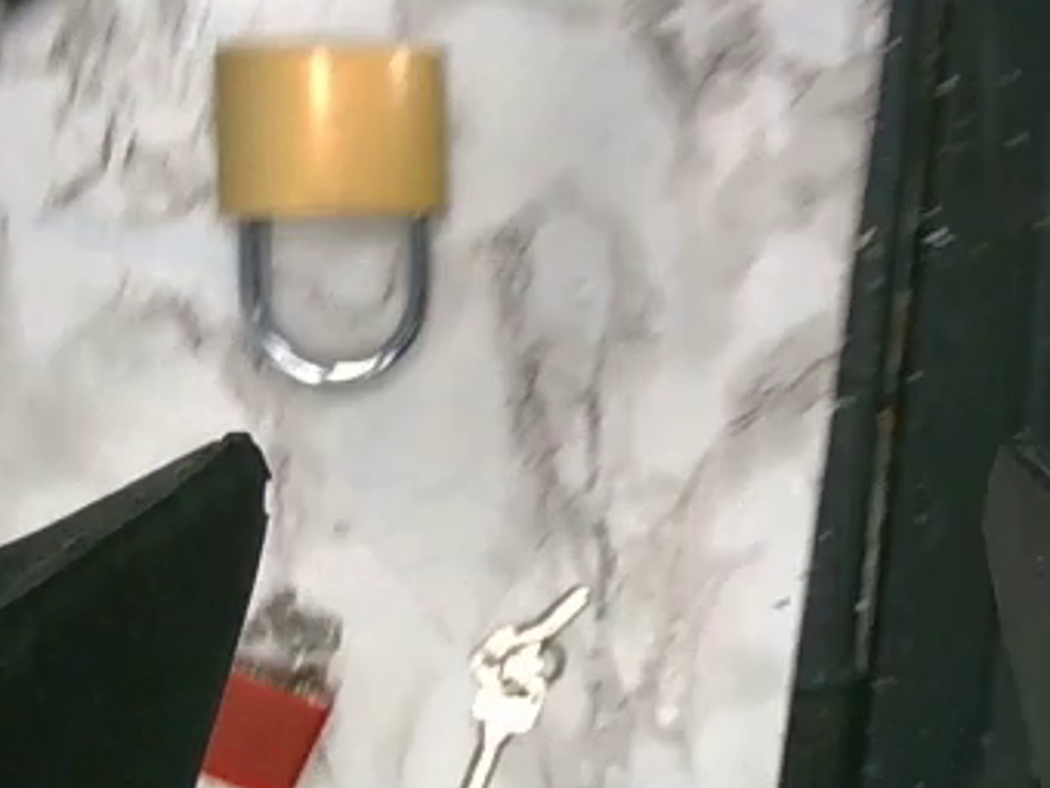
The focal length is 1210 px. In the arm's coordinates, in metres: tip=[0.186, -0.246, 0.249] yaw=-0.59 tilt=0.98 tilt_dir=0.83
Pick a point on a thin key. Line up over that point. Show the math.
Thin key: pixel (504, 709)
Where the gripper would land: (492, 453)
Gap right in the picture ≈ 0.005 m
Gap up in the picture ≈ -0.079 m
Picture right, in the arm's axes = (cos(yaw), sin(yaw)) = (cos(-0.59), sin(-0.59)) = (0.831, -0.556)
Picture up, in the arm's axes = (-sin(yaw), cos(yaw)) = (0.556, 0.831)
Move = gap right × picture right + gap up × picture up = 0.005 × (0.831, -0.556) + (-0.079) × (0.556, 0.831) = (-0.040, -0.068) m
Goal = tip + move = (0.186, -0.246) + (-0.040, -0.068) = (0.146, -0.314) m
Length of the move = √((-0.040)² + (-0.068)²) = 0.079 m
Already lined up (within 0.02 m)? 0.079 ≥ 0.02, so no
